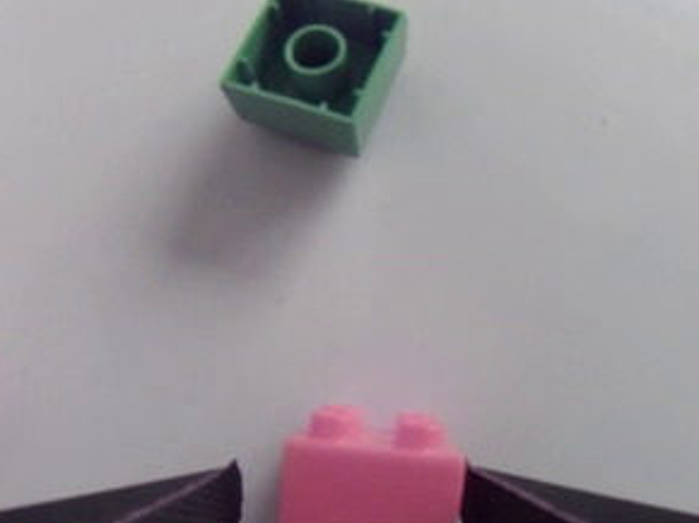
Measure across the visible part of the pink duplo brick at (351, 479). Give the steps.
Real size ≈ 3.1 cm
Edge pixels: (281, 472), (461, 490)
Size in the image = √((461 - 281)² + (490 - 472)²) = 181 px
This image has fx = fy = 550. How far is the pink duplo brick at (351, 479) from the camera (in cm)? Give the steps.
Distance = focal length · real size / size in the image = 550 · 3.1 / 181 = 9.4 cm
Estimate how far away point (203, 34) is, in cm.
13.1
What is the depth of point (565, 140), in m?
0.122
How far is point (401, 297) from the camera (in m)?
0.124
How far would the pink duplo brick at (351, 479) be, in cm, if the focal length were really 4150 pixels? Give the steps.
Distance = focal length · real size / size in the image = 4150 · 3.1 / 181 = 71.1 cm
